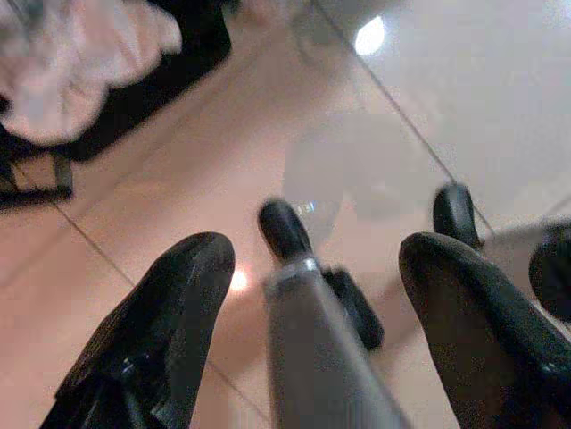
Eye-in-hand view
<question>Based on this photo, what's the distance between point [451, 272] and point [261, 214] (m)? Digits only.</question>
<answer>0.558</answer>
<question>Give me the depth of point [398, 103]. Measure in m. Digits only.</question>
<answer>0.655</answer>
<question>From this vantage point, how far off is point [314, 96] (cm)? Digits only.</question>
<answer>64.1</answer>
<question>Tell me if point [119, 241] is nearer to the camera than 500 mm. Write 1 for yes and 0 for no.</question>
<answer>0</answer>
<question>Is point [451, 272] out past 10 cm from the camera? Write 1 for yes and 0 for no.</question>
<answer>0</answer>
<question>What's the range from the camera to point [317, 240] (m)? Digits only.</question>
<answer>0.689</answer>
